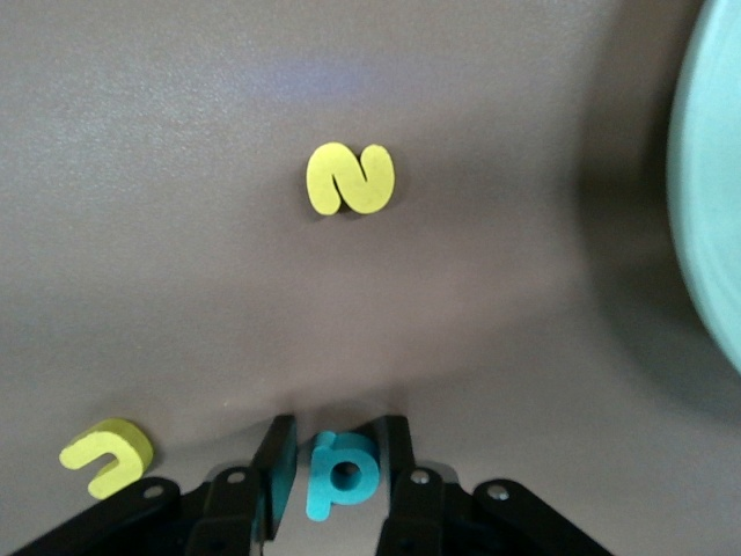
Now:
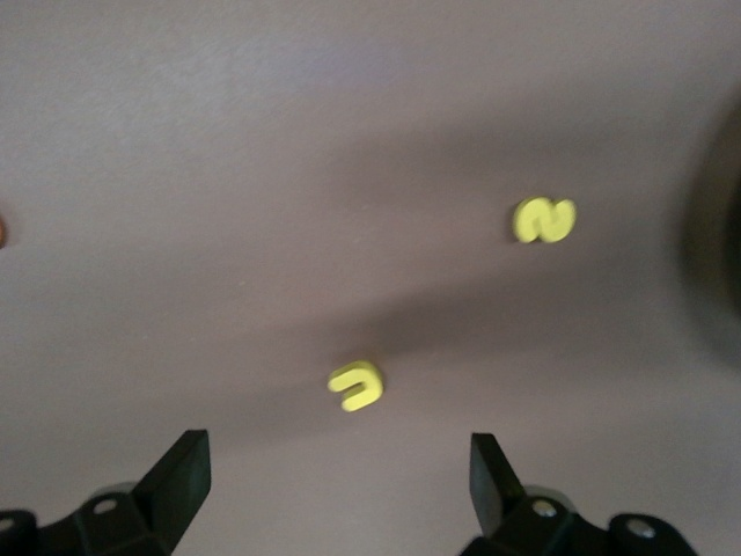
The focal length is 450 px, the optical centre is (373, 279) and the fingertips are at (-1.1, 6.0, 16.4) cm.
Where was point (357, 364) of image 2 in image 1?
[106, 425]
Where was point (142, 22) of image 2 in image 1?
out of view
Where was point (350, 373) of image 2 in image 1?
[91, 439]
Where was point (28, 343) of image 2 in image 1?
out of view
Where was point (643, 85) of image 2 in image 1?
out of view
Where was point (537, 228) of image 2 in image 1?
[339, 190]
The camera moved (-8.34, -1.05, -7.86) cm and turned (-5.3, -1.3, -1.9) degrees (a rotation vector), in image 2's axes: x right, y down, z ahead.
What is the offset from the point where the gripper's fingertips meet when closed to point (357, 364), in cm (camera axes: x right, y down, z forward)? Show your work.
In image 1: (106, 425)
Lens distortion: small
With the camera's turn undone = (106, 425) rotated by (5.3, 1.3, 1.9) degrees = (122, 370)
Disparity in x = 122 − 357 = -235 px
Pixels from centre = 122 − 373 = -251 px
Depth = (focal length × move right − pixels from centre × move ahead) ÷ disparity = (450 × (-8.34) − (-251) × (-7.86)) ÷ (-235) = (-3753 − 1972.86) ÷ (-235) = -5725.86 ÷ (-235) = 24.4 cm
Right of the camera = (x − centre x) × depth ÷ focal length = (357 − 373) × 24.4 ÷ 450 = -0.9 cm
Down from the camera = (y − centre y) × depth ÷ focal length = (364 − 279) × 24.4 ÷ 450 = 4.6 cm
Offset = (right, down, depth) − fingertips = (-0.9, 4.6, 24.4) − (-1.1, 6.0, 16.4) = (0.2, -1.4, 8.0) cm
Would the fingertips close on that exact spot? no
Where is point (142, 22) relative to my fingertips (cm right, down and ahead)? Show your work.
In image 1: out of view, so can't triangulate
Estimated depth ≈ 18.6 cm
Right of the camera ≈ -9.7 cm
Down from the camera ≈ -10.8 cm
Offset = (right, down, depth) − fingertips = (-9.7, -10.8, 18.6) − (-1.1, 6.0, 16.4) = (-8.6, -16.8, 2.2) cm
Would the fingertips close on that exact spot? no
